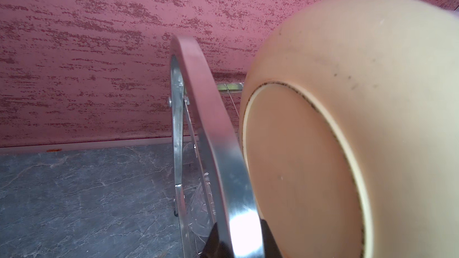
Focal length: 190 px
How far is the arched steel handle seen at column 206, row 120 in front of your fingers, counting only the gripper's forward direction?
Approximately 0.8 centimetres.
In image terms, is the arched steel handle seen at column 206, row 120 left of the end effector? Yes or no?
Yes.
